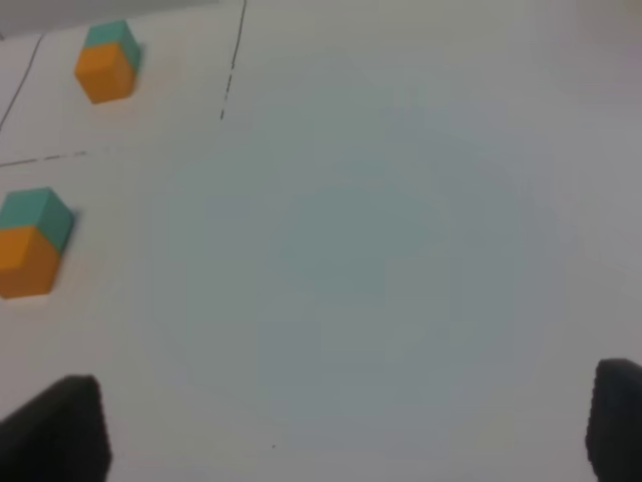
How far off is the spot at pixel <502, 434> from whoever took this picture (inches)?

13.3

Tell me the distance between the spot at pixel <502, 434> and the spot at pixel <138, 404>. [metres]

0.229

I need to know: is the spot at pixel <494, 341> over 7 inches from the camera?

yes

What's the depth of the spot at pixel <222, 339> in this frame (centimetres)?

41.7

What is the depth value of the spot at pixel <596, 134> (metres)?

0.457

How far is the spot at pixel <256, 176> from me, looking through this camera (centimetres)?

51.1

